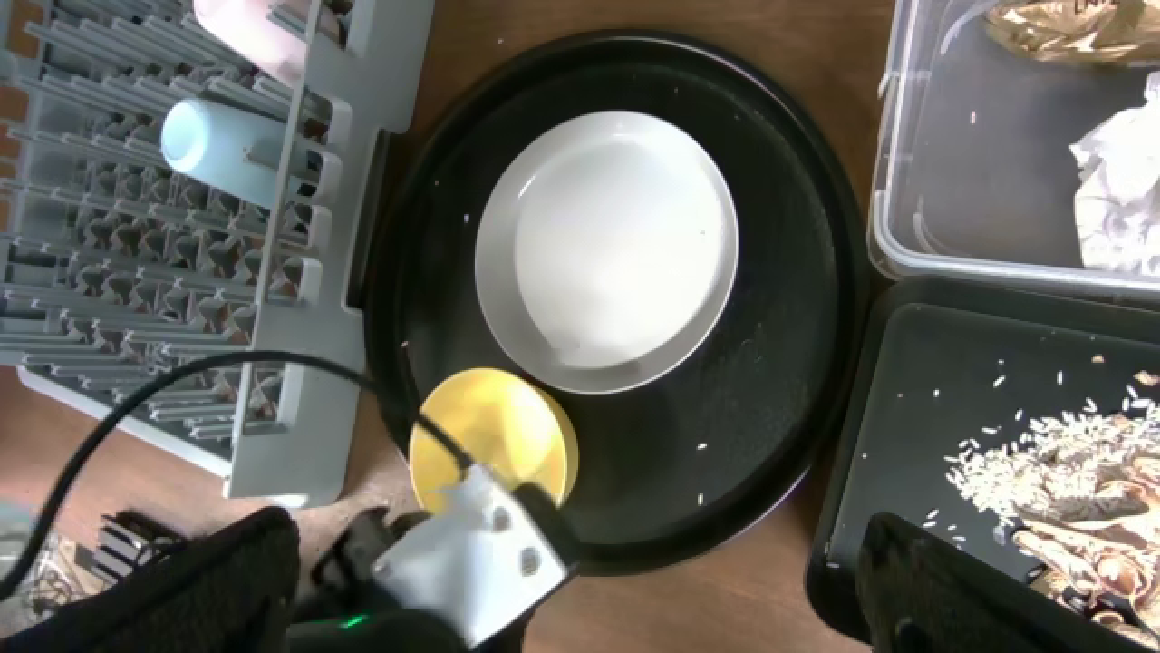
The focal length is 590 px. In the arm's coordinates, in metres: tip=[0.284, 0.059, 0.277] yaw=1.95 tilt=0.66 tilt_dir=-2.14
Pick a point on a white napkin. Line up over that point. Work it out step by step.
White napkin: at (1117, 151)
Where the gripper would land: (770, 424)
Gap right in the picture ~ 0.158 m
Gap up in the picture ~ 0.132 m
Picture right, in the arm's axes = (cos(yaw), sin(yaw)) = (cos(1.95), sin(1.95)) = (-0.370, 0.929)
Picture up, in the arm's axes = (-sin(yaw), cos(yaw)) = (-0.929, -0.370)
Move = gap right * picture right + gap up * picture up = 0.158 * (-0.370, 0.929) + 0.132 * (-0.929, -0.370) = (-0.181, 0.098) m
Target = tip + move = (0.284, 0.059) + (-0.181, 0.098) = (0.103, 0.157) m
Distance to move = sqrt((-0.181)**2 + 0.098**2) = 0.206 m
Lined up already (within 0.02 m)? 0.206 >= 0.02, so no
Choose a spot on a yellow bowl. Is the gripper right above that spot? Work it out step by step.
Yellow bowl: at (493, 410)
Where the gripper would land: (770, 424)
Gap right in the picture ~ -0.184 m
Gap up in the picture ~ 0.003 m
Picture right, in the arm's axes = (cos(yaw), sin(yaw)) = (cos(1.95), sin(1.95)) = (-0.370, 0.929)
Picture up, in the arm's axes = (-sin(yaw), cos(yaw)) = (-0.929, -0.370)
Move = gap right * picture right + gap up * picture up = -0.184 * (-0.370, 0.929) + 0.003 * (-0.929, -0.370) = (0.065, -0.172) m
Target = tip + move = (0.284, 0.059) + (0.065, -0.172) = (0.349, -0.113) m
Distance to move = sqrt(0.065**2 + (-0.172)**2) = 0.184 m
Lined up (within 0.02 m)? 0.184 >= 0.02, so no
